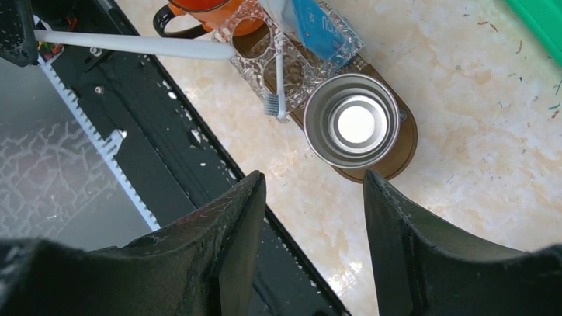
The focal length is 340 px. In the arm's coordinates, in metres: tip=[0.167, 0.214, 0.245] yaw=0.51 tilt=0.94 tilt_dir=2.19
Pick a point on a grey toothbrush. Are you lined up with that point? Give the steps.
Grey toothbrush: pixel (273, 100)
Going straight down, the gripper lands at: (340, 167)
Offset right in the image ~ -0.055 m
Offset up in the image ~ 0.055 m
Image right, in the arm's axes = (cos(yaw), sin(yaw)) = (cos(0.51), sin(0.51)) = (0.873, 0.488)
Image up, in the arm's axes = (-sin(yaw), cos(yaw)) = (-0.488, 0.873)
Move = offset right * image right + offset up * image up = -0.055 * (0.873, 0.488) + 0.055 * (-0.488, 0.873) = (-0.075, 0.021) m
Target = tip + move = (0.167, 0.214) + (-0.075, 0.021) = (0.092, 0.235) m
Distance to move = sqrt((-0.075)**2 + 0.021**2) = 0.078 m
Lined up (within 0.02 m)? 0.078 >= 0.02, so no
